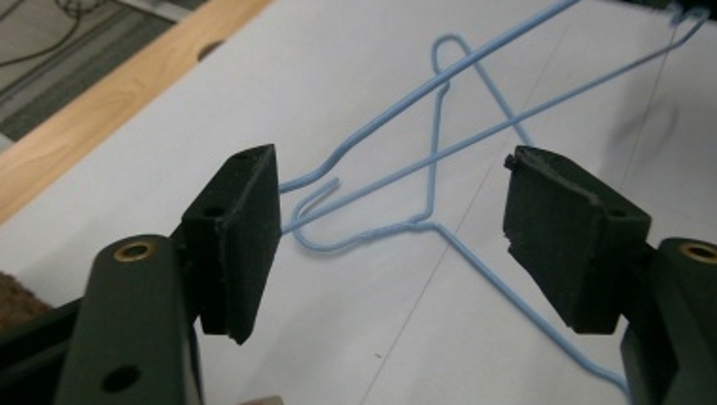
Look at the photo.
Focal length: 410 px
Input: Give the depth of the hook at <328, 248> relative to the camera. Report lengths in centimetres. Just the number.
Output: 28.5
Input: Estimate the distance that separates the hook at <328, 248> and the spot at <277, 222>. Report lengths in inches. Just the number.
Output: 6.9
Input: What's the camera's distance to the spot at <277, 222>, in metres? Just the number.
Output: 0.112
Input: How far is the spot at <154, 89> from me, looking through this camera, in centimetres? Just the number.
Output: 42.3
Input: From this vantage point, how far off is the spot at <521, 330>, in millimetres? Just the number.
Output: 248
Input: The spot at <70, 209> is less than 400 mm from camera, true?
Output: Yes.
